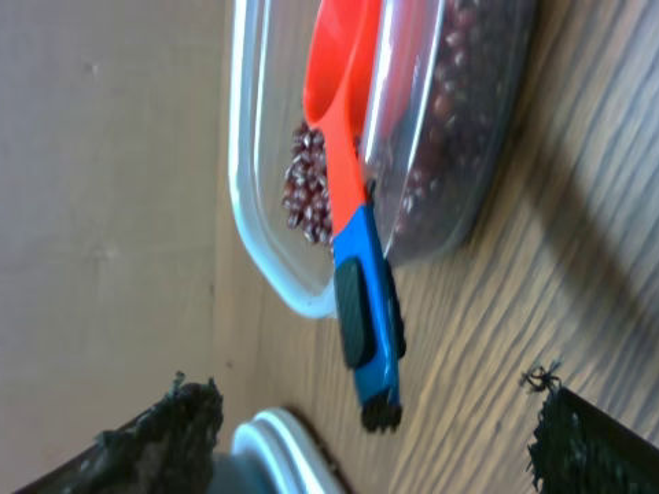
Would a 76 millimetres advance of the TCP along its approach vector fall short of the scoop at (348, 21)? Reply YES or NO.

YES.

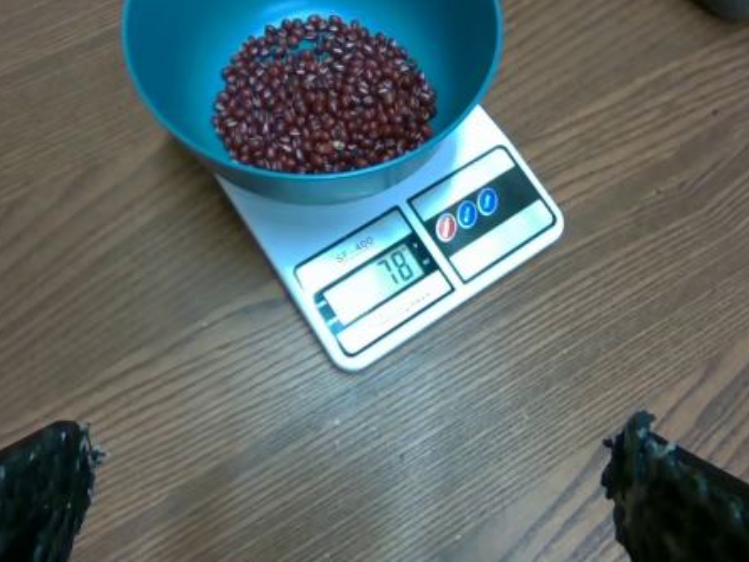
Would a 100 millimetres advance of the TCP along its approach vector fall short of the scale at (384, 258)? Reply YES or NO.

YES.

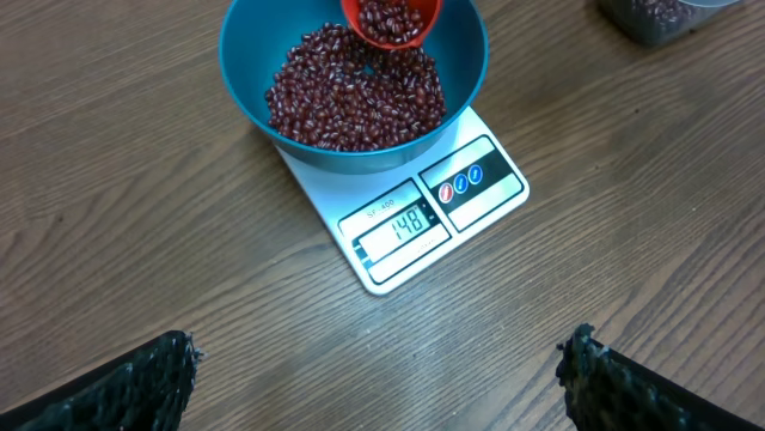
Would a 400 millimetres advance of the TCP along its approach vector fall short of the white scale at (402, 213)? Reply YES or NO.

NO.

